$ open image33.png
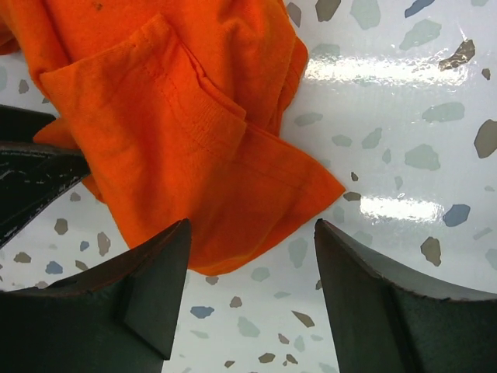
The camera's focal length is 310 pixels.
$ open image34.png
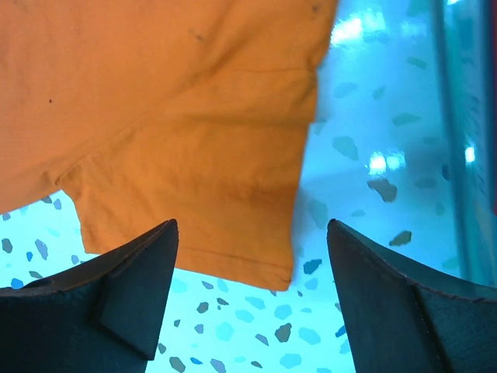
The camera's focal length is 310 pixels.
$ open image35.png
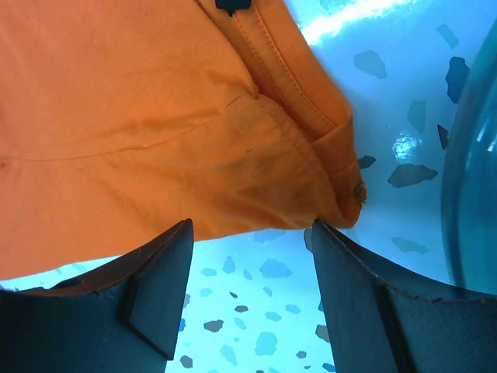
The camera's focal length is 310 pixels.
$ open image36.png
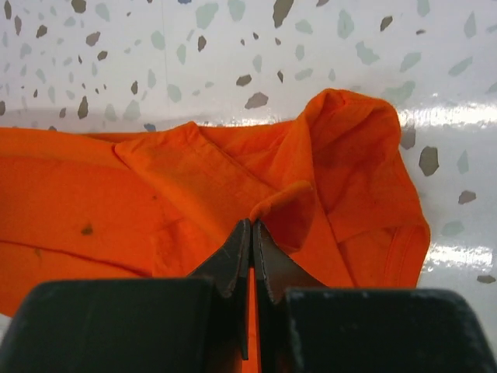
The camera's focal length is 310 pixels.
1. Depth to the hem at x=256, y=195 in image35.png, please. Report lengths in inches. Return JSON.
{"estimate_in": 6.4}
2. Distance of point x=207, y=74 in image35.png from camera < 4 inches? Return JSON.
{"estimate": false}
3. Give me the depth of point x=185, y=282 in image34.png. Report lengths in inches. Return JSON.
{"estimate_in": 9.7}
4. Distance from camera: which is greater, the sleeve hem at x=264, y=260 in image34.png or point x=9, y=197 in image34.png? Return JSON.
{"estimate": "point x=9, y=197 in image34.png"}
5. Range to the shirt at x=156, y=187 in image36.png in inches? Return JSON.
{"estimate_in": 10.6}
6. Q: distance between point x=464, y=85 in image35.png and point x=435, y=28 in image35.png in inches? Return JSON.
{"estimate_in": 1.0}
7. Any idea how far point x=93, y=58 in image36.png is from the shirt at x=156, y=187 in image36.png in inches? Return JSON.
{"estimate_in": 6.2}
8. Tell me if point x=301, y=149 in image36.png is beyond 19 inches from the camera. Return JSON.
{"estimate": false}
